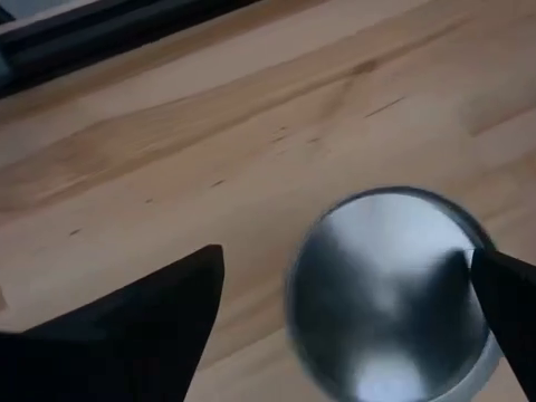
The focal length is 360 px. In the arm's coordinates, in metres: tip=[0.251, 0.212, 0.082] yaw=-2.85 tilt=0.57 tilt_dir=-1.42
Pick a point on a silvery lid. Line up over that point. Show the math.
Silvery lid: pixel (393, 284)
Going straight down, the gripper lands at: (356, 267)
Error right in the image ≈ 0.011 m
Error up in the image ≈ -0.005 m
Image right, in the arm's axes = (cos(yaw), sin(yaw)) = (cos(-2.85), sin(-2.85)) = (-0.958, -0.287)
Image up, in the arm's axes = (-sin(yaw), cos(yaw)) = (0.287, -0.958)
Move = error right × image right + error up × image up = 0.011 × (-0.958, -0.287) + (-0.005) × (0.287, -0.958) = (-0.012, 0.002) m
Goal = tip + move = (0.251, 0.212) + (-0.012, 0.002) = (0.239, 0.214) m
Length of the move = √((-0.012)² + 0.002²) = 0.012 m
Lined up before moving (within 0.02 m)? 0.012 < 0.02, so yes
